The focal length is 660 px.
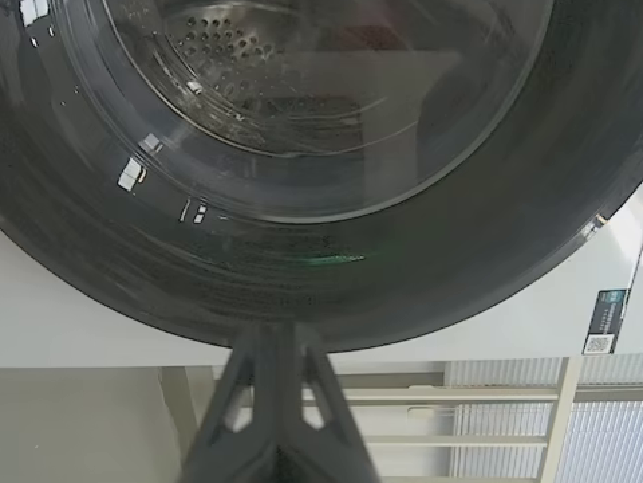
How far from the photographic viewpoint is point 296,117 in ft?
1.51

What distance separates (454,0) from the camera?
40.3 centimetres

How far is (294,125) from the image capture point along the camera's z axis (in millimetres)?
462

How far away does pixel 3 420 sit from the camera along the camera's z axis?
35.67 inches

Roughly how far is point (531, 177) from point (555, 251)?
0.172 feet

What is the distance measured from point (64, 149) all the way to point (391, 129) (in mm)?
220

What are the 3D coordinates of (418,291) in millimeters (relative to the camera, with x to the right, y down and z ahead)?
(70, 37, 467)

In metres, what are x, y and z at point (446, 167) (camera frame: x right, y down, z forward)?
(0.086, -0.050, 0.449)

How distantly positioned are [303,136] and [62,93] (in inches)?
6.47

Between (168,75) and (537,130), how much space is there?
249mm

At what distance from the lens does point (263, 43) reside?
1.446 ft

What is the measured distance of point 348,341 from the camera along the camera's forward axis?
0.48 m

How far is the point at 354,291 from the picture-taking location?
473 millimetres

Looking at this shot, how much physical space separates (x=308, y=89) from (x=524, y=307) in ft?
0.81

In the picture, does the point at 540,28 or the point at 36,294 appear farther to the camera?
the point at 36,294

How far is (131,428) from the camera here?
57.77 inches

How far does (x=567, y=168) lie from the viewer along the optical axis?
16.70 inches

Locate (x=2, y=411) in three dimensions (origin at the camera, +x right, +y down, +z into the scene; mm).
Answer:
(-466, 249, 908)

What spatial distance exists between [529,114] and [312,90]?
14.2 cm
